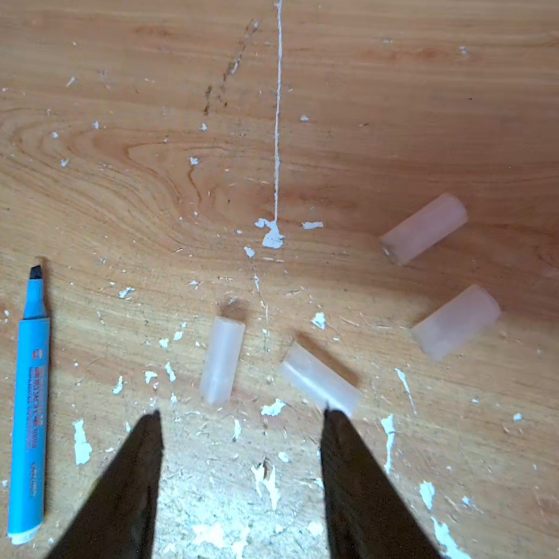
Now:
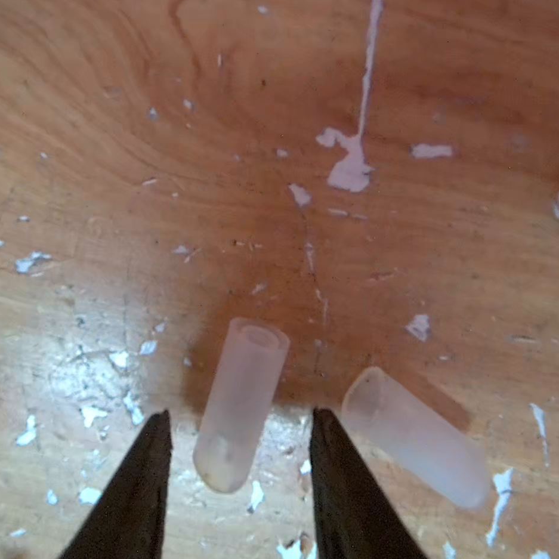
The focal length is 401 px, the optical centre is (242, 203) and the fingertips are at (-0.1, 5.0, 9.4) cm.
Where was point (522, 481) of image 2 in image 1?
[401, 425]
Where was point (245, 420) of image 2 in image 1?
[223, 371]
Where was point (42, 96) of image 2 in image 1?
[135, 216]
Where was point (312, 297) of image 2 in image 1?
[259, 305]
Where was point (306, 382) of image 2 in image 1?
[260, 355]
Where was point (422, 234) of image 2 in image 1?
[313, 268]
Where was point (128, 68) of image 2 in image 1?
[170, 200]
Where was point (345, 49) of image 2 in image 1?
[265, 182]
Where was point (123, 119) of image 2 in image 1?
[168, 222]
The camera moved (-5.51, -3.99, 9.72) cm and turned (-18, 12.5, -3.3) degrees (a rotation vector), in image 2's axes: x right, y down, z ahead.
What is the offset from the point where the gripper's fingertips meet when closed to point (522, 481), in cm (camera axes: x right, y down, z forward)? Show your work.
In image 1: (401, 425)
Lens distortion: small
With the camera's turn undone = (401, 425) rotated by (18, -12.5, 3.3) degrees = (287, 278)
Parallax in x = 287 − 522 = -235 px
Pixels from centre = 287 − 242 = 45 px
Depth = (focal length × move right − pixels from centre × move ahead) / parallax = (401 × (-5.51) − 45 × 9.72) / (-235) = (-2209.51 − 437.4) / (-235) = -2646.91 / (-235) = 11.3 cm
Right of the camera ≈ 7.9 cm
Down from the camera ≈ 7.4 cm
Offset = (right, down, depth) − fingertips = (7.9, 7.4, 11.3) − (-0.1, 5.0, 9.4) = (8.0, 2.4, 1.9) cm
Would closing now pinch that exact spot? no
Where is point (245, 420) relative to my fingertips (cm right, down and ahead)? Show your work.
In image 1: (223, 371)
Lens distortion: small
With the camera's turn undone = (223, 371) rotated by (18, -12.5, 3.3) degrees = (131, 235)
Parallax in y = 235 − 420 = -185 px
Pixels from centre = 235 − 203 = 32 px
Depth = (focal length × move down − pixels from centre × move ahead) / parallax = (401 × (-3.99) − 32 × 9.72) / (-185) = (-1599.99 − 311.04) / (-185) = -1911.03 / (-185) = 10.3 cm
Right of the camera ≈ 0.1 cm
Down from the camera ≈ 5.2 cm
Offset = (right, down, depth) − fingertips = (0.1, 5.2, 10.3) − (-0.1, 5.0, 9.4) = (0.2, 0.2, 0.9) cm
Would closing now pinch that exact spot? maybe
